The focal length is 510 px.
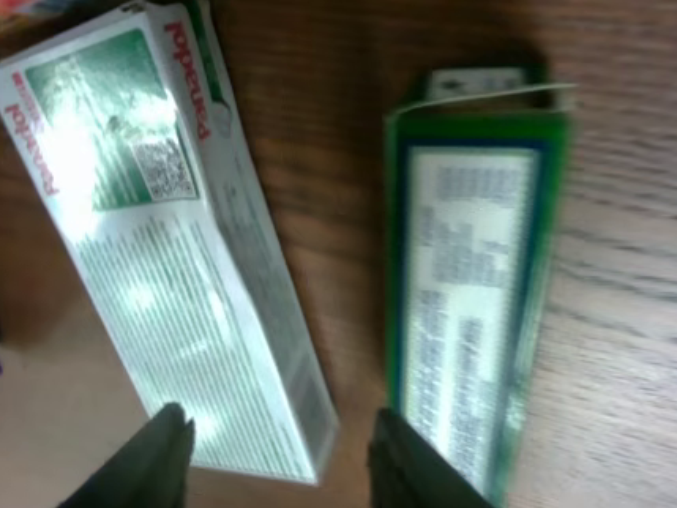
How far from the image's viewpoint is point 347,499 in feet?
0.58

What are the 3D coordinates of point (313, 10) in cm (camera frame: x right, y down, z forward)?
(-0.5, -5.0, 10.5)

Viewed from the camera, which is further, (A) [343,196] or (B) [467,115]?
(A) [343,196]

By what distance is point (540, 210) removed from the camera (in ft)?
0.33

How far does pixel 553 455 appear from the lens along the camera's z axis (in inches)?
5.78

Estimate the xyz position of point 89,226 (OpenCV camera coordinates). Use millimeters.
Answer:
(-60, -7, 116)

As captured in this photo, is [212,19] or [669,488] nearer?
[212,19]

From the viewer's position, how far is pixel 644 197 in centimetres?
10.9

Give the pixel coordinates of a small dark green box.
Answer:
[469, 278]

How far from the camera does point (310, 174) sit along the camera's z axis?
0.12m

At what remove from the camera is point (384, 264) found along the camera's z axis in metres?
0.13

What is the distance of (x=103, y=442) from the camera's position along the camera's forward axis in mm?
202

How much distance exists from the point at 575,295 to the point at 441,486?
0.07 meters

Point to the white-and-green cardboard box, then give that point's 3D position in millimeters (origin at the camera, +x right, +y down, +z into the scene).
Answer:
[171,232], at (-37, -5, 109)

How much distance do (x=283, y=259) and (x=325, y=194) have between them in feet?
0.07

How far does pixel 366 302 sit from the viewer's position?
13.7 cm

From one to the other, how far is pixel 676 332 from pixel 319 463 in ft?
0.29

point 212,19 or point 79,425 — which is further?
point 79,425

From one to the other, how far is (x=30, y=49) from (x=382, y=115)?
2.96 inches
